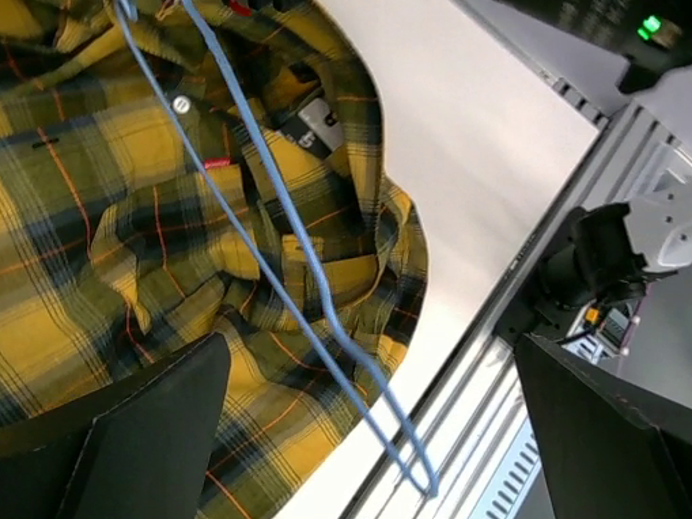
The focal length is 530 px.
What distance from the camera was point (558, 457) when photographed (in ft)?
0.379

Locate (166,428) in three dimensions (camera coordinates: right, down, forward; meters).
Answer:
(-0.036, 0.034, 0.106)

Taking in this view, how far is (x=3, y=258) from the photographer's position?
0.379 metres

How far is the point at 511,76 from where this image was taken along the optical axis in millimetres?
658

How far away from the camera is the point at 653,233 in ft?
1.364

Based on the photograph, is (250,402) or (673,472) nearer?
(673,472)

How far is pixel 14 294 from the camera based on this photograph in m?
0.377

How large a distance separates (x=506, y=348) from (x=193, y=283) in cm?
31.2

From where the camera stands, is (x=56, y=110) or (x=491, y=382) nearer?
(x=56, y=110)

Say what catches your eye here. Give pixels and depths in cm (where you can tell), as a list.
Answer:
- shirt [67,209]: 40.5 cm
- hanger [290,205]

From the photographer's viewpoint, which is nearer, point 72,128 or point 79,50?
point 72,128

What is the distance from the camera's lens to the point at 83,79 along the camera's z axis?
0.472 meters

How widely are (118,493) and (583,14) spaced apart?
0.141 meters

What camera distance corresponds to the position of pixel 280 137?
483 millimetres

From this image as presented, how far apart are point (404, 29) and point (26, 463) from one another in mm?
655

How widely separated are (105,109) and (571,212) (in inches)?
19.44

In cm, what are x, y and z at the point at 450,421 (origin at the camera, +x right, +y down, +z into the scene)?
(10.0, 15.5, 49.4)

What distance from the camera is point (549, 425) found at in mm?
121
